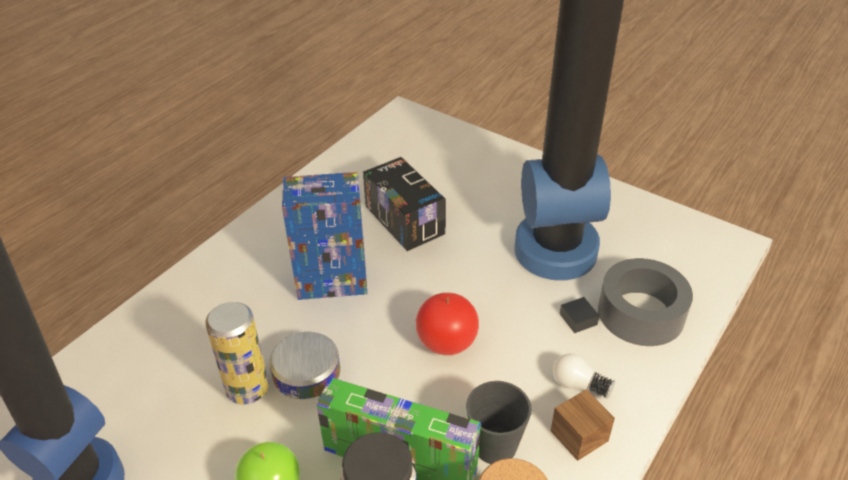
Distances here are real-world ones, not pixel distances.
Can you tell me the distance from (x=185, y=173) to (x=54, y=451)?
5.373 ft

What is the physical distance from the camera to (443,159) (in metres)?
1.316

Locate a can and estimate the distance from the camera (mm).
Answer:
[237, 352], 888 mm

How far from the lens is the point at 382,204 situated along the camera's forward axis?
1163 millimetres

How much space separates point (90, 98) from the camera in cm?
262.6

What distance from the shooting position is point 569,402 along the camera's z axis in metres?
0.898

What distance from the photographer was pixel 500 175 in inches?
50.53

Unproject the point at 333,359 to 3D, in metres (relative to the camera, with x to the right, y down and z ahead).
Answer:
(-0.111, 0.146, 0.963)

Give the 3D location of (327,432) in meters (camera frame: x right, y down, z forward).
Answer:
(-0.108, 0.215, 0.878)

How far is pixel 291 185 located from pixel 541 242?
0.356 meters

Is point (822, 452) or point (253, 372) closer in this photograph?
point (253, 372)

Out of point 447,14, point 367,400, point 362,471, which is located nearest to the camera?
point 362,471

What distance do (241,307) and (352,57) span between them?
2.049 meters

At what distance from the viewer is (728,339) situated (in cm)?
184.2

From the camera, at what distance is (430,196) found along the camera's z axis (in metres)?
1.135

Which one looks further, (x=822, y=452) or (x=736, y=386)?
(x=736, y=386)

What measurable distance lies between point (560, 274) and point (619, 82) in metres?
1.747

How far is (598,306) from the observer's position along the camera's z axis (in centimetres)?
106.4
